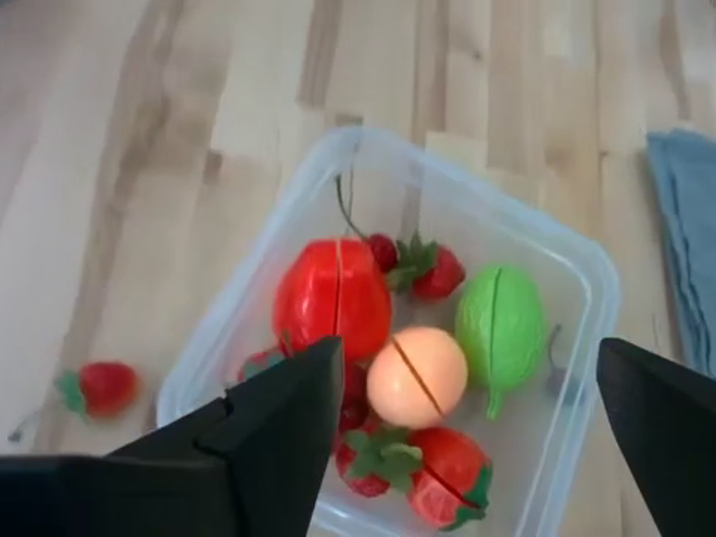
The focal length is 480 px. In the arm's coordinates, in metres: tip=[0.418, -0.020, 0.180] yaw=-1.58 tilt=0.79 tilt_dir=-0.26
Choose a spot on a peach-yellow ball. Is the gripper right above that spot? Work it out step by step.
Peach-yellow ball: pixel (416, 378)
Spot straight below the gripper: (384, 421)
Error right in the picture ~ 0.012 m
Error up in the picture ~ 0.018 m
Picture right, in the arm's axes = (cos(yaw), sin(yaw)) = (cos(-1.58), sin(-1.58)) = (-0.009, -1.000)
Picture up, in the arm's axes = (-sin(yaw), cos(yaw)) = (1.000, -0.009)
Move = error right * picture right + error up * picture up = 0.012 * (-0.009, -1.000) + 0.018 * (1.000, -0.009) = (0.018, -0.012) m
New position = tip + move = (0.418, -0.020) + (0.018, -0.012) = (0.436, -0.032) m
Length of the move = sqrt(0.018**2 + (-0.012)**2) = 0.022 m
Lined up (within 0.02 m)? 0.022 >= 0.02, so no
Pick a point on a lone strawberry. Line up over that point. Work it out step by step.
Lone strawberry: pixel (100, 387)
Spot straight below the gripper: (384, 421)
Error right in the picture ~ -0.129 m
Error up in the picture ~ 0.014 m
Picture right, in the arm's axes = (cos(yaw), sin(yaw)) = (cos(-1.58), sin(-1.58)) = (-0.009, -1.000)
Picture up, in the arm's axes = (-sin(yaw), cos(yaw)) = (1.000, -0.009)
Move = error right * picture right + error up * picture up = -0.129 * (-0.009, -1.000) + 0.014 * (1.000, -0.009) = (0.015, 0.129) m
New position = tip + move = (0.418, -0.020) + (0.015, 0.129) = (0.433, 0.109) m
Length of the move = sqrt(0.015**2 + 0.129**2) = 0.130 m
Lined up already (within 0.02 m)? 0.130 >= 0.02, so no
